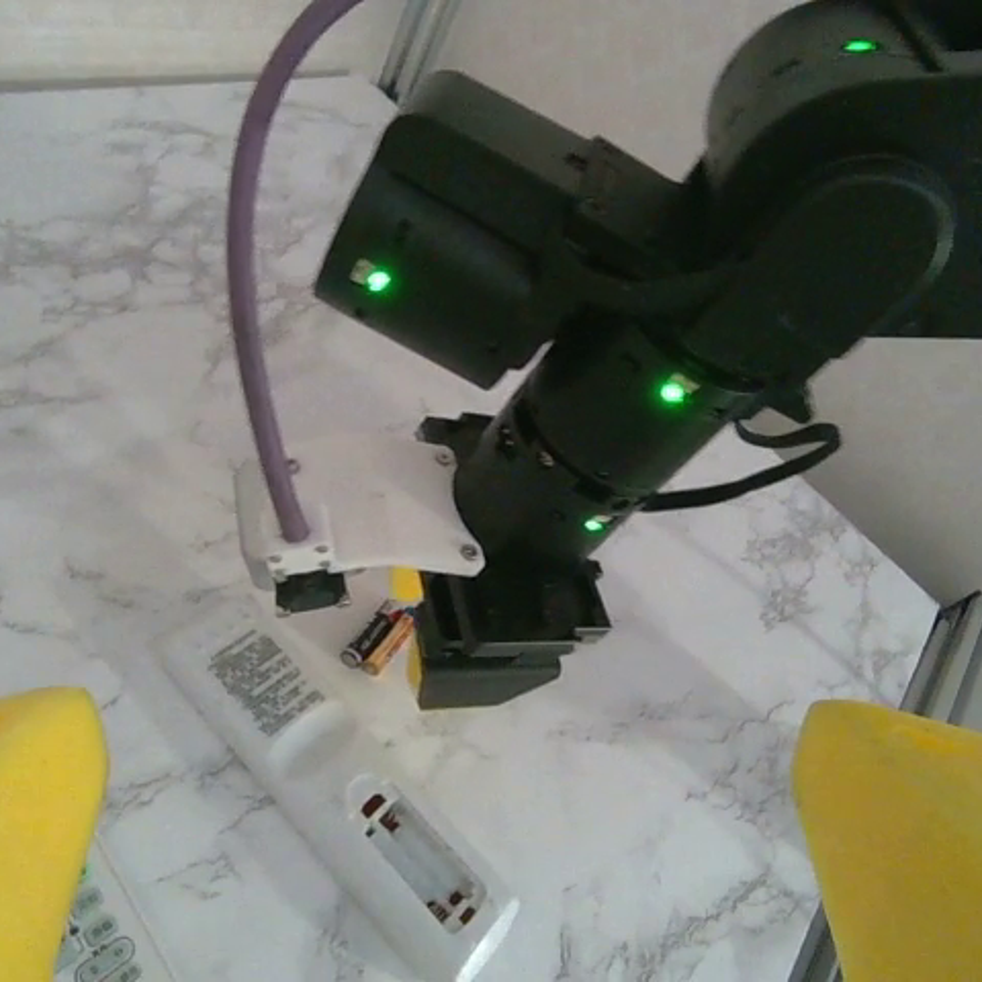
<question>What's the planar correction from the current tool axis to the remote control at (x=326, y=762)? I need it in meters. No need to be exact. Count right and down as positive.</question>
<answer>(-0.05, 0.19)</answer>
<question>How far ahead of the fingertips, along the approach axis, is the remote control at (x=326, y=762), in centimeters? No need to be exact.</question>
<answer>16</answer>
